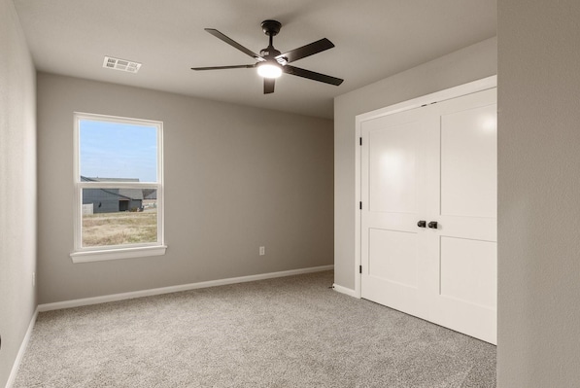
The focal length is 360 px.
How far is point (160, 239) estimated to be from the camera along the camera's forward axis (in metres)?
4.49

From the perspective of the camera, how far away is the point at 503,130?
131cm

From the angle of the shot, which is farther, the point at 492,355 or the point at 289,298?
the point at 289,298

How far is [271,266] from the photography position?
5.33m

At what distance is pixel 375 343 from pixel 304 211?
2.98 metres

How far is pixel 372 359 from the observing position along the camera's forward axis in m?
2.64

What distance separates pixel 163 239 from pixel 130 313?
105 centimetres

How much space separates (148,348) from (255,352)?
854mm

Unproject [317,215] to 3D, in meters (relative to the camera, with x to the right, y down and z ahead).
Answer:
(0.44, 0.35, 5.86)

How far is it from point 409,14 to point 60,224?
389 centimetres

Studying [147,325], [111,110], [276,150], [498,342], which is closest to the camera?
[498,342]

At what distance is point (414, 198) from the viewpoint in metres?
3.69

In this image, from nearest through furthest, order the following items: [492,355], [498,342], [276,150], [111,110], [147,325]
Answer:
[498,342] < [492,355] < [147,325] < [111,110] < [276,150]

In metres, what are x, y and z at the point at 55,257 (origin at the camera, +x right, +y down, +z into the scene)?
(-2.50, 0.68, 3.82)

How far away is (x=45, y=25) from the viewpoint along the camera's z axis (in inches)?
108

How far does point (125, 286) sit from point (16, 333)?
174 cm

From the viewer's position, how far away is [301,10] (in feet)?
8.29

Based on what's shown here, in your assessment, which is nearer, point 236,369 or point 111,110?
point 236,369

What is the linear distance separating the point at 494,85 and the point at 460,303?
189cm

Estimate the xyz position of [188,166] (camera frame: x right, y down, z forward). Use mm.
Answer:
(-1302, -349, 4630)

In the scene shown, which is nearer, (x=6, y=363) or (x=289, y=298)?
(x=6, y=363)

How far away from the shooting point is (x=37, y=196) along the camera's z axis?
3.70 metres

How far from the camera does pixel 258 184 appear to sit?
17.2ft
